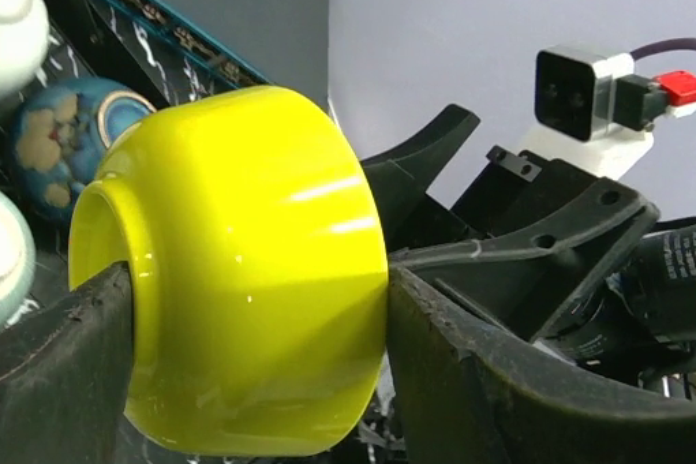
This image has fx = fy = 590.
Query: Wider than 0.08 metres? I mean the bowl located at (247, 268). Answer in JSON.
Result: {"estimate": false}
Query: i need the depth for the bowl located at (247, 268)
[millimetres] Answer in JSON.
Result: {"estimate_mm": 129}
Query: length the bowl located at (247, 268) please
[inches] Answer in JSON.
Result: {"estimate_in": 3.7}
